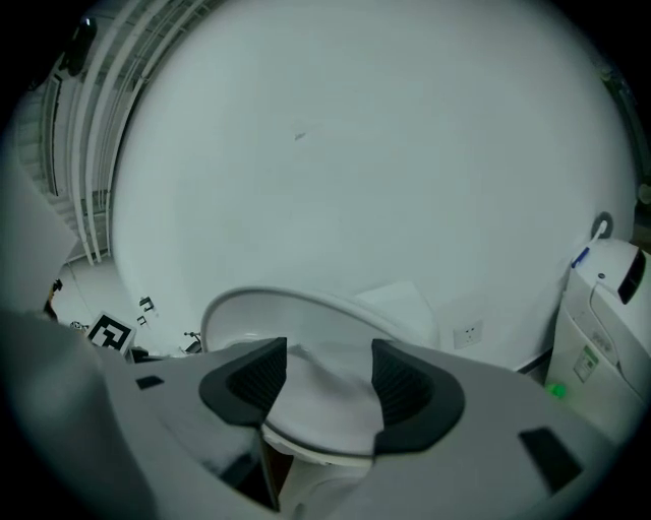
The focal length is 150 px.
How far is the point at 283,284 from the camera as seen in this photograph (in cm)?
37.8

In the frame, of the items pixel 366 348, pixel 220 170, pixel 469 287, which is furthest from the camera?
pixel 220 170

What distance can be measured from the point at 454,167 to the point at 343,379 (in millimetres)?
378

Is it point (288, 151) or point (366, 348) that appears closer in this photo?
point (366, 348)

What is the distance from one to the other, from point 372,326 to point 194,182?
60.7 centimetres

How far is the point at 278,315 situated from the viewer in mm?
126

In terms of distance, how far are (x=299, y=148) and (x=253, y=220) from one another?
0.650 ft

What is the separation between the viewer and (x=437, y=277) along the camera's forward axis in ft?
0.943

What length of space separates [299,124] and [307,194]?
16.1cm

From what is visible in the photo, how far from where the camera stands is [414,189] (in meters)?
0.250

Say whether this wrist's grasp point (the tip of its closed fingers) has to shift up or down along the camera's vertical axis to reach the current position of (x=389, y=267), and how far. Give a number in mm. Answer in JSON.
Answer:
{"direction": "up", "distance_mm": 44}

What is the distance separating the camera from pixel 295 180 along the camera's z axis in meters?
0.299

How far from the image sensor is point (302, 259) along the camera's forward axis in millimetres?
348

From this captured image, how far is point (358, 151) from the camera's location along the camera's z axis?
254 millimetres

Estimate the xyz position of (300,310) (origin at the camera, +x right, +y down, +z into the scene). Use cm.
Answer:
(-2.2, 3.7, 11.8)

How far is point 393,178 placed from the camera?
0.254 m

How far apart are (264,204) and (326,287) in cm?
24.2

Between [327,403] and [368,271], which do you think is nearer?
[327,403]

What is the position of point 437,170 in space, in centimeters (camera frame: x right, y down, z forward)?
(20.6, -17.5, 22.7)

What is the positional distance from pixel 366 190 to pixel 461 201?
0.190 meters

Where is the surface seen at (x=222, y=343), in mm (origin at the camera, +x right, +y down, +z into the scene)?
(-141, 108, 168)

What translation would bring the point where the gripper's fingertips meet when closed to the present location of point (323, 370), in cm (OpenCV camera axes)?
(0.3, 4.3, 1.5)

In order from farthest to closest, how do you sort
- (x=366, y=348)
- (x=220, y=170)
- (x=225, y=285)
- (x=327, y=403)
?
(x=225, y=285)
(x=220, y=170)
(x=327, y=403)
(x=366, y=348)

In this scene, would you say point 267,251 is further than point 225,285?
No

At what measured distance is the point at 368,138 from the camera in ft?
0.791

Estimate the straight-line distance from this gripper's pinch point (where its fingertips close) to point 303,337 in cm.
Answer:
2.2

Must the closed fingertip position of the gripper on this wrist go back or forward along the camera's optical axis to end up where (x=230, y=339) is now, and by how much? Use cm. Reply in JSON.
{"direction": "forward", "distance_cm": 5.2}
